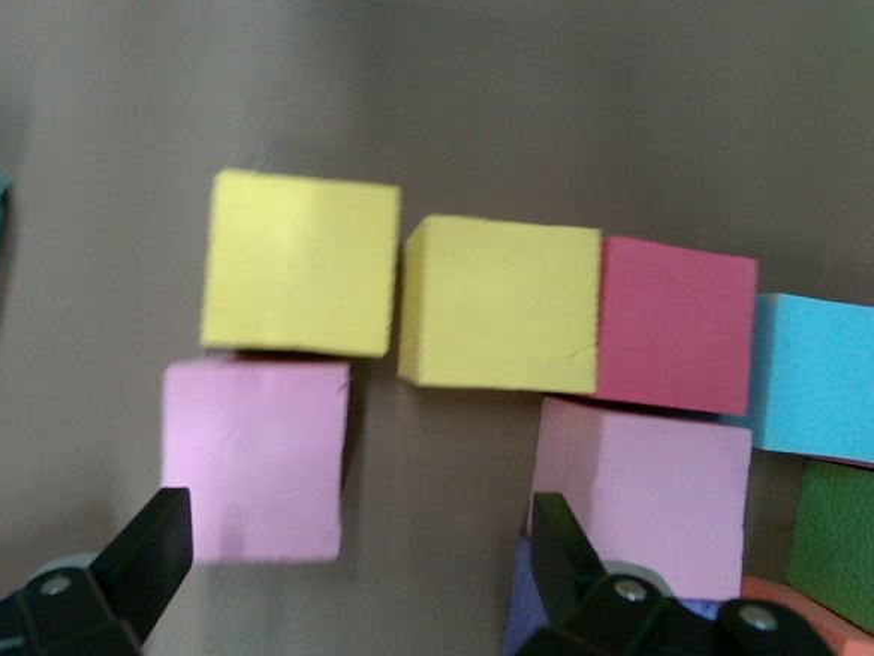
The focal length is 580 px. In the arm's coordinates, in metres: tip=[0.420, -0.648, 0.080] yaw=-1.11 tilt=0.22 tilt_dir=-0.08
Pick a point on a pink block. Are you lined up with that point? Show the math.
Pink block: at (253, 430)
Going straight down, the gripper lands at: (353, 466)
Gap right in the picture ≈ -0.035 m
Gap up in the picture ≈ 0.023 m
Picture right, in the arm's axes = (cos(yaw), sin(yaw)) = (cos(-1.11), sin(-1.11)) = (0.445, -0.896)
Picture up, in the arm's axes = (-sin(yaw), cos(yaw)) = (0.896, 0.445)
Move = gap right × picture right + gap up × picture up = -0.035 × (0.445, -0.896) + 0.023 × (0.896, 0.445) = (0.005, 0.042) m
Goal = tip + move = (0.420, -0.648) + (0.005, 0.042) = (0.425, -0.606) m
Distance to move = √(0.005² + 0.042²) = 0.042 m
Lined up (within 0.02 m)? 0.042 ≥ 0.02, so no
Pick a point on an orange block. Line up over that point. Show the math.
Orange block: at (835, 632)
Going straight down, the gripper lands at: (353, 466)
Gap right in the picture ≈ 0.179 m
Gap up in the picture ≈ -0.060 m
Picture right, in the arm's axes = (cos(yaw), sin(yaw)) = (cos(-1.11), sin(-1.11)) = (0.445, -0.896)
Picture up, in the arm's axes = (-sin(yaw), cos(yaw)) = (0.896, 0.445)
Move = gap right × picture right + gap up × picture up = 0.179 × (0.445, -0.896) + (-0.060) × (0.896, 0.445) = (0.026, -0.187) m
Goal = tip + move = (0.420, -0.648) + (0.026, -0.187) = (0.446, -0.835) m
Distance to move = √(0.026² + (-0.187)²) = 0.189 m
Already lined up (within 0.02 m)? 0.189 ≥ 0.02, so no
